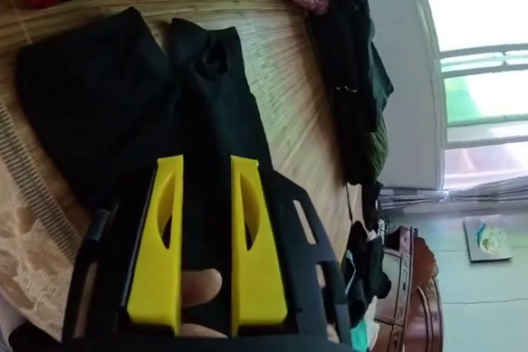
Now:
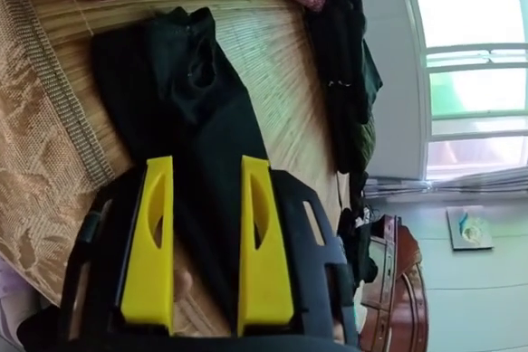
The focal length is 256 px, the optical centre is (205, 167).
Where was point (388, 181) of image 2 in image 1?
[404, 191]
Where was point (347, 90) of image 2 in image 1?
[354, 95]
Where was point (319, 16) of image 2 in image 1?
[323, 19]
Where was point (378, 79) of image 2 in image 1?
[388, 84]
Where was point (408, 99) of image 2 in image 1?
[423, 105]
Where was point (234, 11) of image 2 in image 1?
[214, 12]
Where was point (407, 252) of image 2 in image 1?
[423, 264]
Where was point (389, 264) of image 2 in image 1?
[404, 278]
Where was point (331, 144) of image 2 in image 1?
[338, 153]
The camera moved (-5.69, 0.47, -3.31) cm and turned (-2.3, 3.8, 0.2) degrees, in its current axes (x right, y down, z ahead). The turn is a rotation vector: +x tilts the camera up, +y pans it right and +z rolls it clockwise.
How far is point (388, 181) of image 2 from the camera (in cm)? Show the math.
Same point in image 1: (404, 191)
Lens distortion: too large to triangulate
Depth: about 239.3 cm
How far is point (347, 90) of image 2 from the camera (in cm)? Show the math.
Same point in image 1: (354, 95)
Lens distortion: too large to triangulate
Depth: about 75.3 cm
